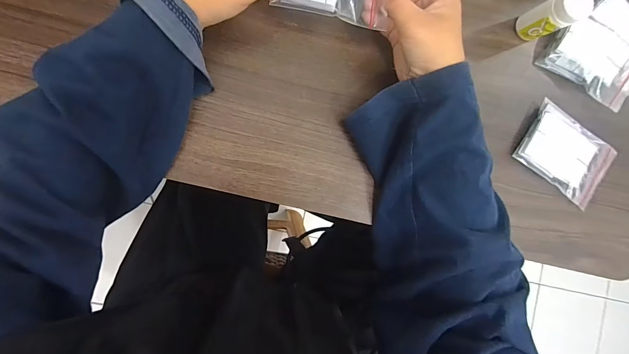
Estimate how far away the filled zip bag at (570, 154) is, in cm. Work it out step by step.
Endpoints: (529, 126), (601, 181)
Actual size: about 9.1 cm
Size in pixels = sqrt((601 - 529)^2 + (181 - 126)^2) = 91 px
Focal length: about 320 px
Distance from the camera = focal length * actual size / size in pixels = 320 * 9.1 / 91 = 32.0 cm
